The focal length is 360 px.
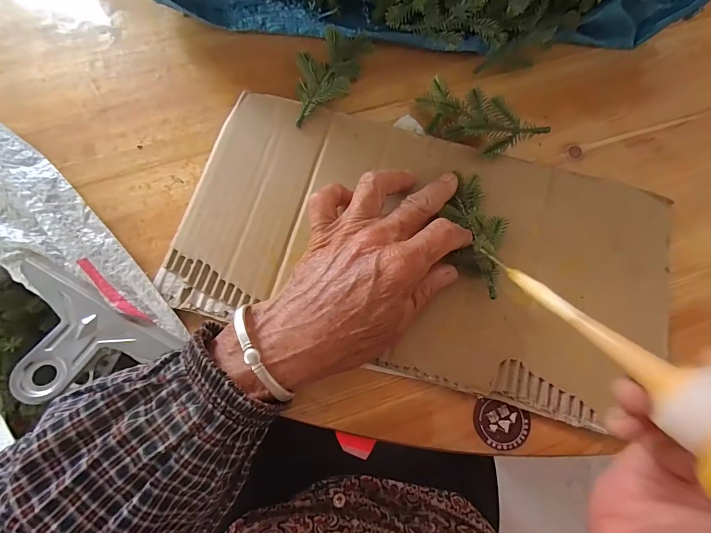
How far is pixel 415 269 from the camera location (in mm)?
187

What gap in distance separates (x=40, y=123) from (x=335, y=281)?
26.1cm

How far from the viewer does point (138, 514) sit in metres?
0.158

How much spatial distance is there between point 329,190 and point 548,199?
0.156 metres

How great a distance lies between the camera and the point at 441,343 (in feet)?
0.752

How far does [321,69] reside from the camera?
270 mm

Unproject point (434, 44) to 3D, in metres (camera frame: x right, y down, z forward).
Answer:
(0.063, -0.177, 0.290)

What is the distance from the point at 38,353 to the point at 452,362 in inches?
9.93

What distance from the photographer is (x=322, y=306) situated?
7.21 inches

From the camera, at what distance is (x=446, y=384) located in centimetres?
21.9

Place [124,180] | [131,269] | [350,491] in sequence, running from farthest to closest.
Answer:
[350,491] > [124,180] > [131,269]

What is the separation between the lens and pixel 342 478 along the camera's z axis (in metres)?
0.367

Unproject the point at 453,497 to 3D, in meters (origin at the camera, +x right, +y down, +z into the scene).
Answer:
(0.102, 0.243, 0.369)

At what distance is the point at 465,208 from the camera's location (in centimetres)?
24.4

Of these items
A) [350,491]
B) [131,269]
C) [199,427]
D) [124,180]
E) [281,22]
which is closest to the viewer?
[199,427]

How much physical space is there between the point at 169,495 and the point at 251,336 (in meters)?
0.081

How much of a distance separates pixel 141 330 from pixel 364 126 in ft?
0.682

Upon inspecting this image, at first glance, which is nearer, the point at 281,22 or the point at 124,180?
the point at 124,180

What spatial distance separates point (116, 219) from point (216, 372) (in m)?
0.153

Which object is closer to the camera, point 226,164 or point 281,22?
point 226,164

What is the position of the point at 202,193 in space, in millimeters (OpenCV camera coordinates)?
(-108, -51, 250)

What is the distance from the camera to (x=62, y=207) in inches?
9.26

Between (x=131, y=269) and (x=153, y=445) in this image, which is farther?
(x=131, y=269)
